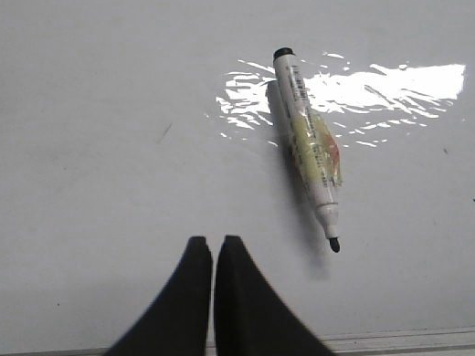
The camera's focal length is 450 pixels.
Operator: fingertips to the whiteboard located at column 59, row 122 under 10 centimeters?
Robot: no
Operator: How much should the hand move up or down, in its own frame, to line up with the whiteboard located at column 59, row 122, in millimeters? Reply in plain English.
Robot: The TCP, moving up or down in gripper coordinates to center on the whiteboard located at column 59, row 122, needs to go 22 millimeters down.
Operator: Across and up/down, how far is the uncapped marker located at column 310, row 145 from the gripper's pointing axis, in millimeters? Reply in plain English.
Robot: Aligning the claw with the uncapped marker located at column 310, row 145 in the gripper's frame takes 59 millimeters to the right and 23 millimeters down.
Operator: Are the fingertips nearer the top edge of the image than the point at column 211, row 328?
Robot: Yes.
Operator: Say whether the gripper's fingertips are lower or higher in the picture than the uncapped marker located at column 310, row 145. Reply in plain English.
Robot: The gripper's fingertips are lower in the picture.
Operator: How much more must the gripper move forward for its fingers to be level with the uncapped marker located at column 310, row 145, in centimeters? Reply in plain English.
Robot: Depth-wise, along the approach, the uncapped marker located at column 310, row 145 lies in front of the fingers by 14.8 centimeters.
